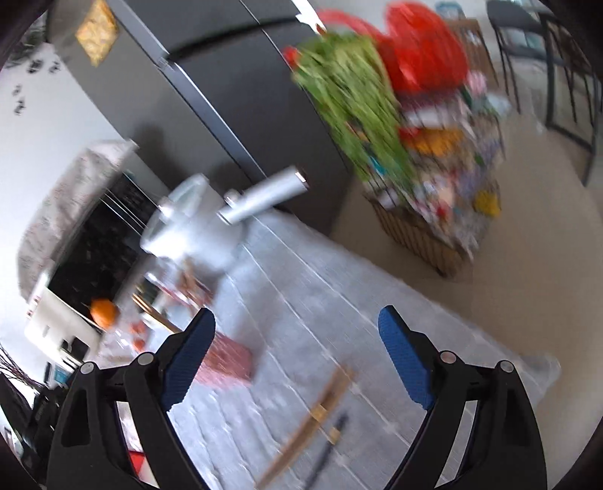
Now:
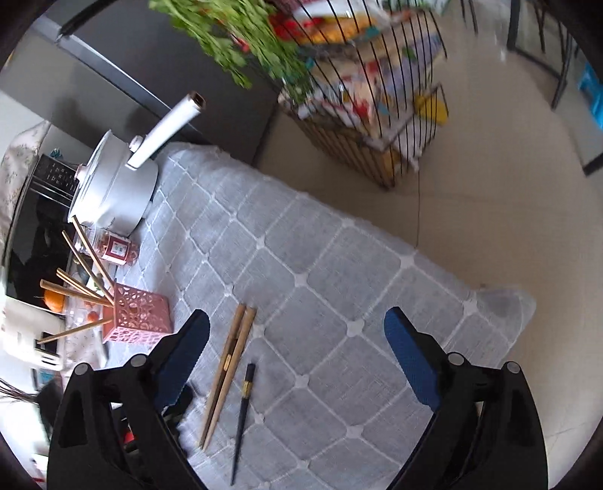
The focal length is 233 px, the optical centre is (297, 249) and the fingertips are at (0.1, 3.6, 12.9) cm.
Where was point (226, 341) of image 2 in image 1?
[320, 395]
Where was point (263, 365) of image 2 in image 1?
[355, 416]
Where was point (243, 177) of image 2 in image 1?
[345, 258]
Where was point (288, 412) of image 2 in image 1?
[374, 453]
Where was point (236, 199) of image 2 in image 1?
[339, 277]
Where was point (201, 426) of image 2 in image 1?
[267, 468]
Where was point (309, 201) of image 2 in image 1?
[404, 286]
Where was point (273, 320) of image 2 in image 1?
[373, 381]
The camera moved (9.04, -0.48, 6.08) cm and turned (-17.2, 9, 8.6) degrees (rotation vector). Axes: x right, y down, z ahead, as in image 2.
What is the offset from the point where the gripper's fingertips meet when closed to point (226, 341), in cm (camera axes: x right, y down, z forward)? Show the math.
Match in image 1: (320, 395)
Lens distortion: too large to triangulate
Estimated depth ≈ 24.5 cm
Right of the camera ≈ -8.2 cm
Down from the camera ≈ 10.7 cm
Offset = (right, down, depth) - fingertips = (-8.2, 10.7, 24.5) - (0.1, 3.6, 12.9) = (-8.3, 7.1, 11.6) cm
Between the fingers? no
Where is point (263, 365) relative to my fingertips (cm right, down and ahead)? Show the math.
Match in image 1: (355, 416)
Lens distortion: too large to triangulate
Estimated depth ≈ 21.7 cm
Right of the camera ≈ -3.5 cm
Down from the camera ≈ 12.0 cm
Offset = (right, down, depth) - fingertips = (-3.5, 12.0, 21.7) - (0.1, 3.6, 12.9) = (-3.6, 8.4, 8.8) cm
Between the fingers? no
